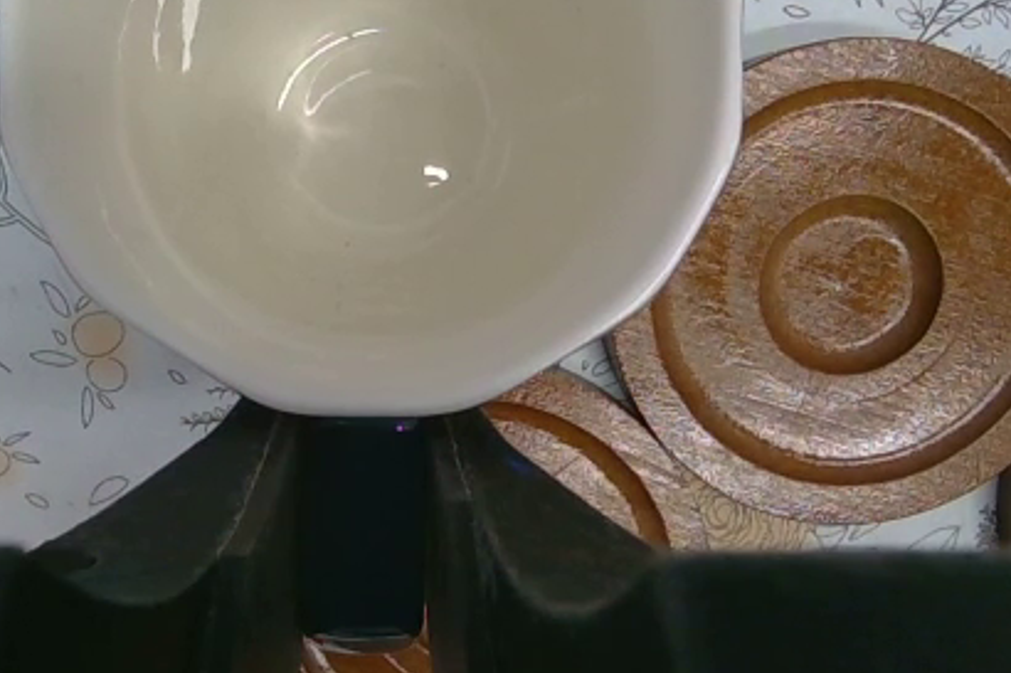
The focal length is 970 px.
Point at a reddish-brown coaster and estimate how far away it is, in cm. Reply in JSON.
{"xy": [869, 334], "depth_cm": 21.8}
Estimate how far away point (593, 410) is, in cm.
21.9
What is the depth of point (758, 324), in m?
0.22
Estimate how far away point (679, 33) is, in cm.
10.5
